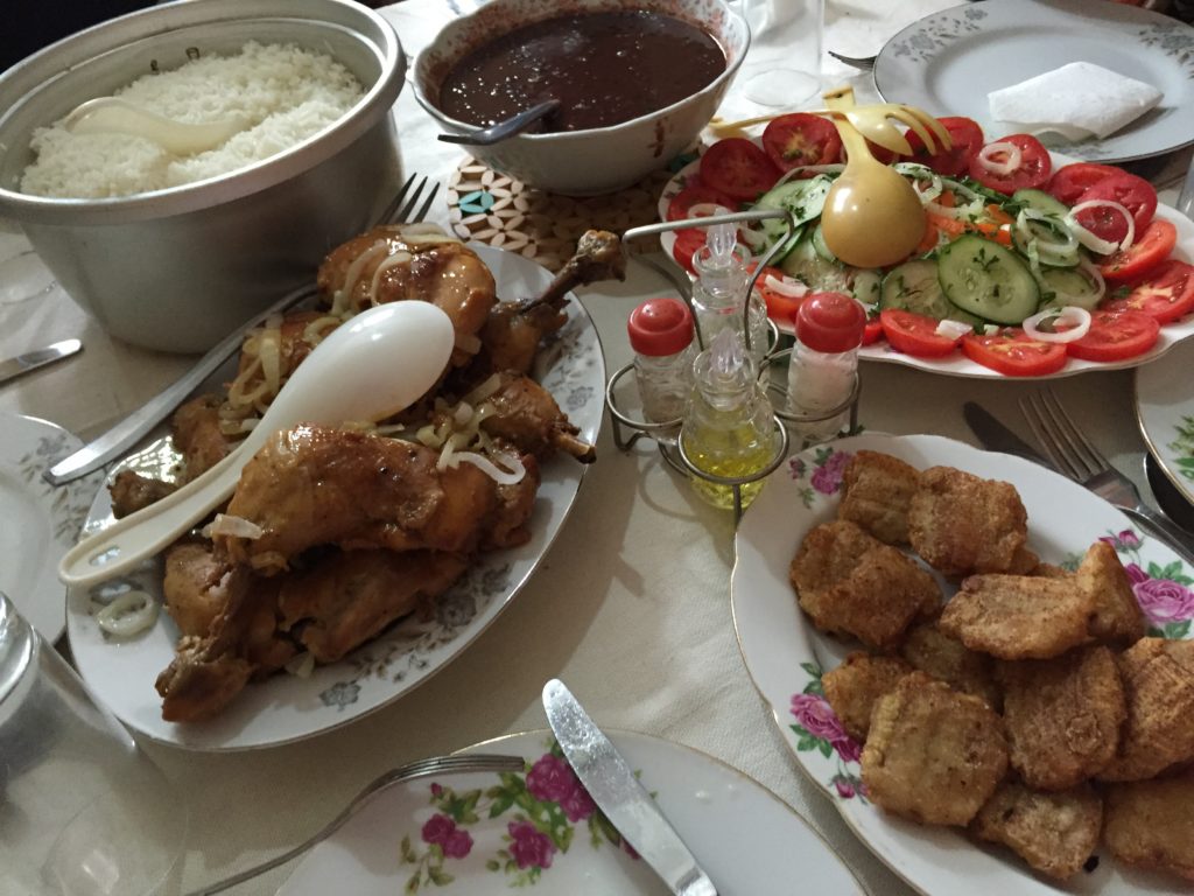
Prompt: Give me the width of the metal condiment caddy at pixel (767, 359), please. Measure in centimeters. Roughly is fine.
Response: About 12 cm

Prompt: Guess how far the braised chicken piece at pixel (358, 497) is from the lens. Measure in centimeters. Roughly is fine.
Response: About 47 cm

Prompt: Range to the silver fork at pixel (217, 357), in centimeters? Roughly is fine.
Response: About 60 cm

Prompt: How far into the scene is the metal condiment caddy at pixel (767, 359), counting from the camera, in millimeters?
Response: About 568 mm

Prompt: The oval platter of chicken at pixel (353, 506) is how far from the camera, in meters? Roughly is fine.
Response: About 0.47 m

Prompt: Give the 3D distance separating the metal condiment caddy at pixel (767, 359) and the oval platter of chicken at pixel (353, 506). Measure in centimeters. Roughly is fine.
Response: About 23 cm

